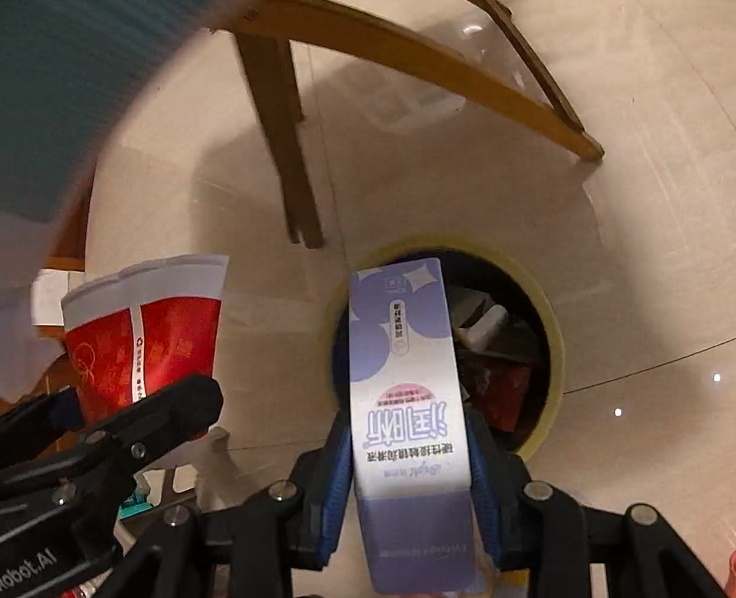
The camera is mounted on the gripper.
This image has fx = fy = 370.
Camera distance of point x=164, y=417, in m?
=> 0.095 m
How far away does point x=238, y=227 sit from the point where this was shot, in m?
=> 0.819 m
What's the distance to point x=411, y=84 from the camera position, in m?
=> 0.629 m
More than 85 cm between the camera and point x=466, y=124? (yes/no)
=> No
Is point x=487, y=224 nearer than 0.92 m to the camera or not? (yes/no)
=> Yes
